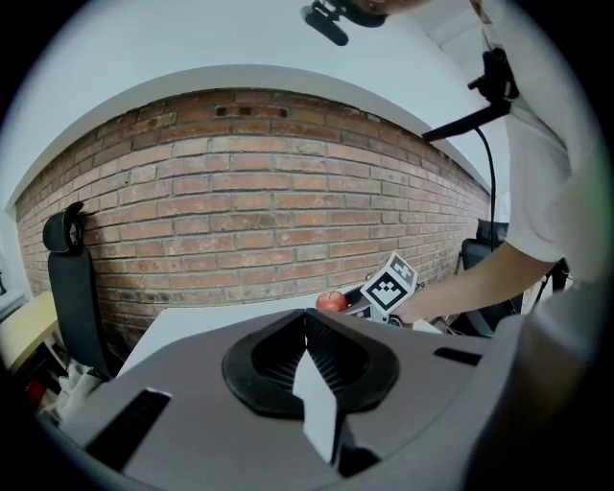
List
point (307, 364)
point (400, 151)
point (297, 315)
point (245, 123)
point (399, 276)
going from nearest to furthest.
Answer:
point (297, 315)
point (399, 276)
point (307, 364)
point (245, 123)
point (400, 151)

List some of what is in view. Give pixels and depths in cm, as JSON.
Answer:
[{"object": "apple", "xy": [332, 301], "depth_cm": 30.8}]

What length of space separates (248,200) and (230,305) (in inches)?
13.82

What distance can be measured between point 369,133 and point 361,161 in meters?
0.136

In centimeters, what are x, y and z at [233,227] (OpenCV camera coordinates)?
(-21.1, -4.6, 40.1)

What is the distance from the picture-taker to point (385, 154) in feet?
1.637

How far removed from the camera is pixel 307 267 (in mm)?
497

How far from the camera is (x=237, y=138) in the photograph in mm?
347

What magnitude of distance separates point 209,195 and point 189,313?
1.257 feet

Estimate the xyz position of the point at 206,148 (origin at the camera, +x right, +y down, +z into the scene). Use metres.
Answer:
(-0.284, -0.275, 0.326)

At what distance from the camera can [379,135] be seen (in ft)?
1.552

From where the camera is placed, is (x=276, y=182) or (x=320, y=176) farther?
(x=320, y=176)

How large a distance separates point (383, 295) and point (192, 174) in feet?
1.797

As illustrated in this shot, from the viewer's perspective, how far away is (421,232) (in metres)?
0.661

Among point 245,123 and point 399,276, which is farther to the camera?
point 245,123

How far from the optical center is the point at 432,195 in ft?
2.106

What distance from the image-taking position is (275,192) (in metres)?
0.418

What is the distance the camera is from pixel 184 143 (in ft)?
0.983
